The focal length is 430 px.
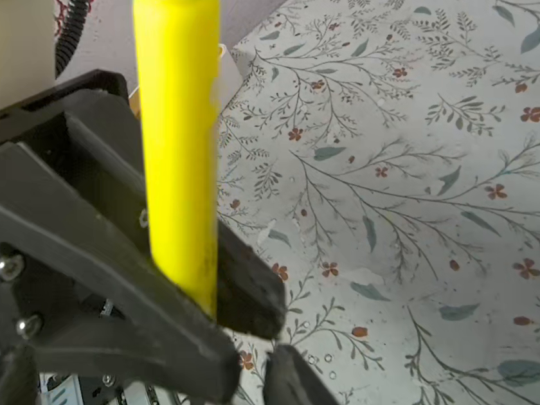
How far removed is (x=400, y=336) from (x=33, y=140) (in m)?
0.318

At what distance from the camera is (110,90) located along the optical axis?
15.4 centimetres

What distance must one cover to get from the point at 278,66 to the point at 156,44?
1.840ft

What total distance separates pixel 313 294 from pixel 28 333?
0.313 metres

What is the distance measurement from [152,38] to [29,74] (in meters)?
0.083

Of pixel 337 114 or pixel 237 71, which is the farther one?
pixel 237 71

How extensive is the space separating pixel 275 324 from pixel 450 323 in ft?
0.939

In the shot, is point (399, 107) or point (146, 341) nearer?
point (146, 341)

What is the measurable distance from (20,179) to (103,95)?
43mm

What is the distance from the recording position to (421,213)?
41.8cm

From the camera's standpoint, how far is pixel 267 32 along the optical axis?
2.175 ft

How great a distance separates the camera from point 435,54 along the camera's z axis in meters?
0.508

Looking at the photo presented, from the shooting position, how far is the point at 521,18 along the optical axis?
1.617 ft

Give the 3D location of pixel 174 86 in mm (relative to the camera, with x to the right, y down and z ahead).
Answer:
(-16, -18, 70)

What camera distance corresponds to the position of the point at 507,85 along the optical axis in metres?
0.457

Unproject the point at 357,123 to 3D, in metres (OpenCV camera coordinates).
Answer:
(0.086, -0.082, 0.496)

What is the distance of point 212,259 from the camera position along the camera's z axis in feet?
0.319

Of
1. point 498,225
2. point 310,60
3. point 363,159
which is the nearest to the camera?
point 498,225

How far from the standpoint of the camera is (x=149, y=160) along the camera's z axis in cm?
8.0

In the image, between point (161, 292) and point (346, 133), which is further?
point (346, 133)

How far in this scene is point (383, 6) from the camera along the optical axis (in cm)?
58.8

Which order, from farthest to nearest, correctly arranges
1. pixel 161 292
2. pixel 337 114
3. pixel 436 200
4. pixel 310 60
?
1. pixel 310 60
2. pixel 337 114
3. pixel 436 200
4. pixel 161 292

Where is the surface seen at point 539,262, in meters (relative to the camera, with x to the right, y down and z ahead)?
(0.175, 0.033, 0.370)
